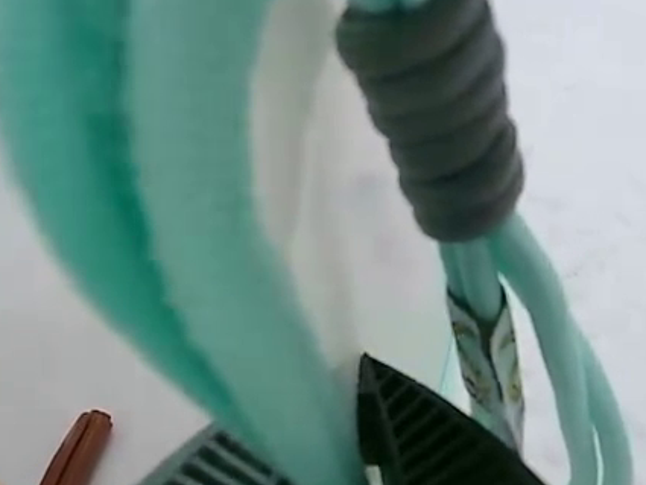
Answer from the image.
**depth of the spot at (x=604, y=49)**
27.7 centimeters

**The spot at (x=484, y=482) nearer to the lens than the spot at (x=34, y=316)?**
yes

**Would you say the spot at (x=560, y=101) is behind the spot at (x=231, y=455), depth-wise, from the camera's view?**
yes

